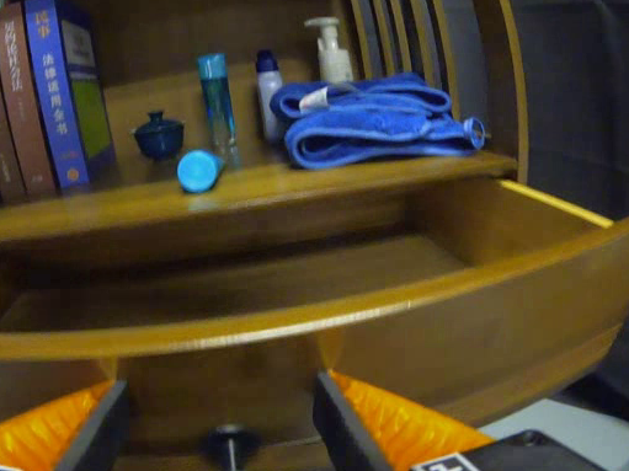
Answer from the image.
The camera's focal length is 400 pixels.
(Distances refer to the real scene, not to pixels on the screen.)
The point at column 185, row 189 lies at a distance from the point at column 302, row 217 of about 0.15 m.
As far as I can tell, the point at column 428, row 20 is 0.39 m from the camera.
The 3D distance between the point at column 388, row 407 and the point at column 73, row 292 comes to 0.37 m.
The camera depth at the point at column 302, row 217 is 0.44 m.
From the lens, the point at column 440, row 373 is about 0.16 m away.
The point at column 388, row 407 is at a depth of 0.12 m.
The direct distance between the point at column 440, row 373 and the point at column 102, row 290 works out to 0.34 m.
